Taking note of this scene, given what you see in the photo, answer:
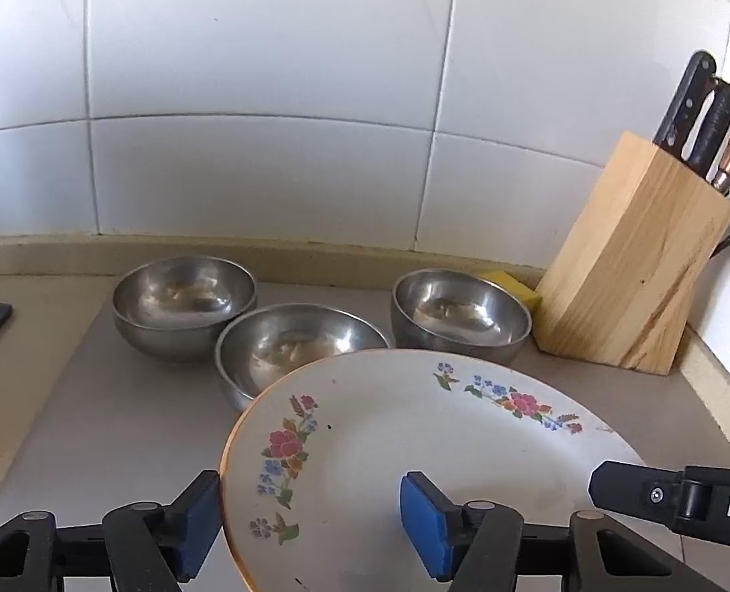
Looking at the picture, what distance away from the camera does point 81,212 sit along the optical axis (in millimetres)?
448

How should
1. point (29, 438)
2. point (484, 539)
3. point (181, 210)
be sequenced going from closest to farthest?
point (484, 539) < point (29, 438) < point (181, 210)

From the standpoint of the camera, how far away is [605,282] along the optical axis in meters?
0.40

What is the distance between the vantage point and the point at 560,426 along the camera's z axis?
19.6 centimetres

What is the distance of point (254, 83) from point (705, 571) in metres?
0.52

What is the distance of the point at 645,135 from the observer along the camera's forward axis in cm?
44.9

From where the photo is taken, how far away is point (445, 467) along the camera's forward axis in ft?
0.58

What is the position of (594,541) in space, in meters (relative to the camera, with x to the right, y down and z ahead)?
(0.045, 0.044, 0.079)

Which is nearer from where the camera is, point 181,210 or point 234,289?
point 234,289

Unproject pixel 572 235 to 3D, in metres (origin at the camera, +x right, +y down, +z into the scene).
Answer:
(0.198, -0.063, 0.450)

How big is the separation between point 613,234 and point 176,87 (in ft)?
1.29

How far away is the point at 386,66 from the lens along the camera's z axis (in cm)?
41.1

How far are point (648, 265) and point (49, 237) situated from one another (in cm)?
58.1

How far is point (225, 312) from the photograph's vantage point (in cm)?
38.2

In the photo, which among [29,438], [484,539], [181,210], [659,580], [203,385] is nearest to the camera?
[659,580]

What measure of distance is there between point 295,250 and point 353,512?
35.1 cm

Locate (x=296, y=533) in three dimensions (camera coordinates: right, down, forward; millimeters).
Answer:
(-20, 69, 135)

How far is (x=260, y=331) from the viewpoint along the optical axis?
342 mm

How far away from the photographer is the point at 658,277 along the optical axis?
397 millimetres

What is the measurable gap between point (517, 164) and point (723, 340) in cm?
27.5

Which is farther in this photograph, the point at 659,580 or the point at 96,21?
the point at 96,21

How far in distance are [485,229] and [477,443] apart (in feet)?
1.11
